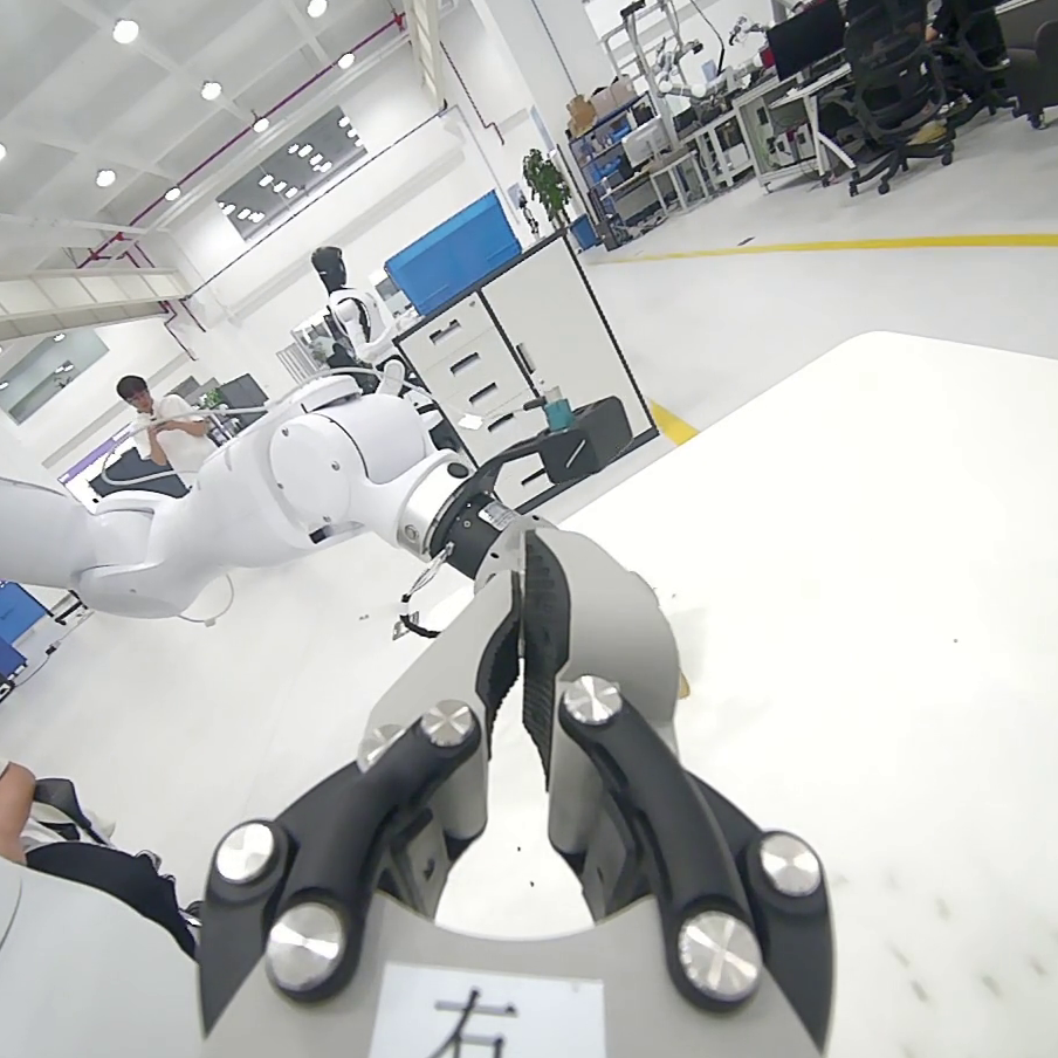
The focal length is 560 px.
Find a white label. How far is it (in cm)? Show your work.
Pixel: (461, 1041)
Edges: (374, 1034), (606, 1054)
Apparent size = sqrt((606 - 374)^2 + (1054 - 1034)^2) = 233 px
Actual size ≈ 2.2 cm
Depth = focal length * actual size / apparent size = 560 * 2.2 / 233 = 5.3 cm
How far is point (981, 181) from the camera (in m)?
2.700
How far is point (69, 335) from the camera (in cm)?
560.8
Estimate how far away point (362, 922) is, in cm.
5.9
